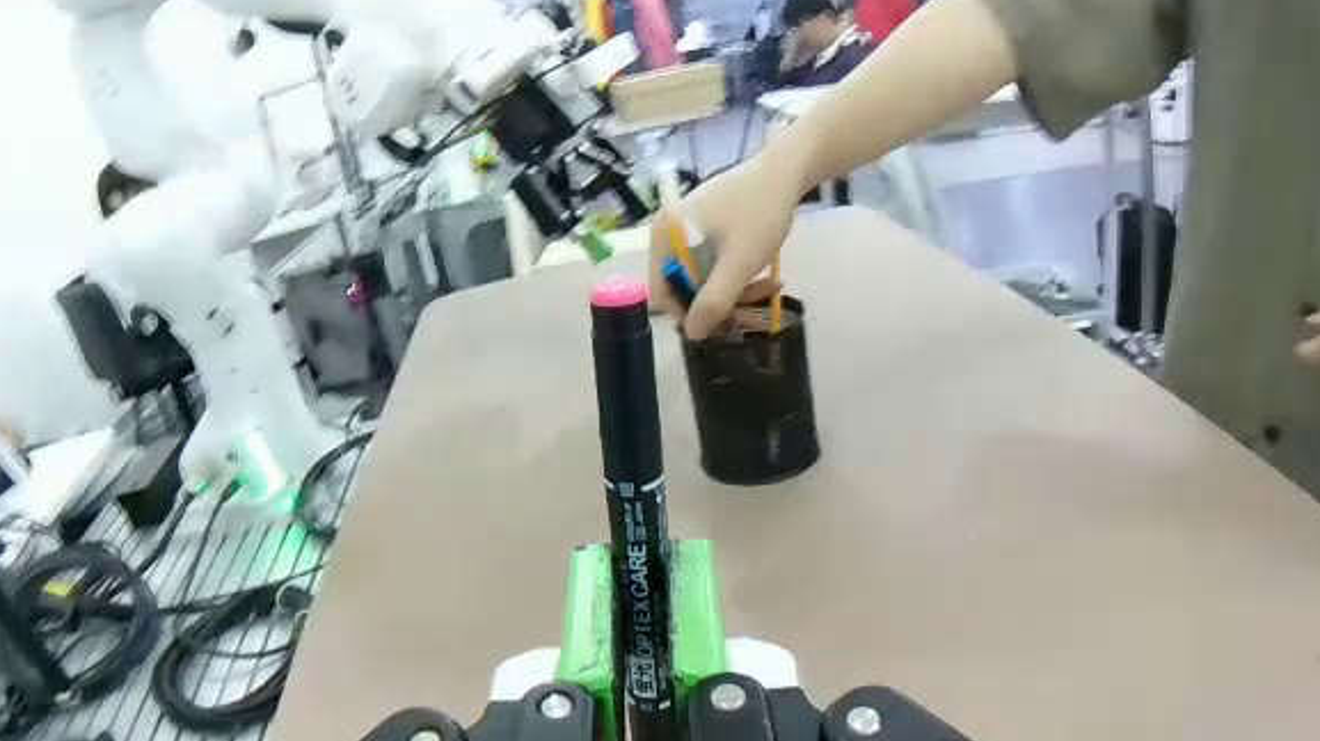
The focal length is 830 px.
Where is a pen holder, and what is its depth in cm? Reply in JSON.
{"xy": [749, 371], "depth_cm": 47.8}
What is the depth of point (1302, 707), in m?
0.254
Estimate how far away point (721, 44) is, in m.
4.849
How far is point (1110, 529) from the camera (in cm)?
39.4
